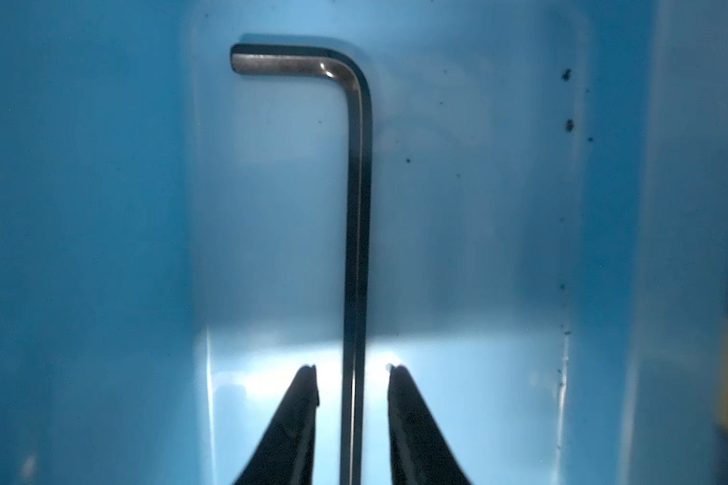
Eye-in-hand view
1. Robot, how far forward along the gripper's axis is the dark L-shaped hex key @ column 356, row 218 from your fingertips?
4.0 cm.
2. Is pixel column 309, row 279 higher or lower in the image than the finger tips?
Higher.
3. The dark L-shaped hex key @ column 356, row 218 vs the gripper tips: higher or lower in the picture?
Higher.
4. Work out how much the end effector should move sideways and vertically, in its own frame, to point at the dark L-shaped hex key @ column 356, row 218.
Right 0.2 cm; up 2.9 cm.
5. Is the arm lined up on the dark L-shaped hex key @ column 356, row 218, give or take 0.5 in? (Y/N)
N.
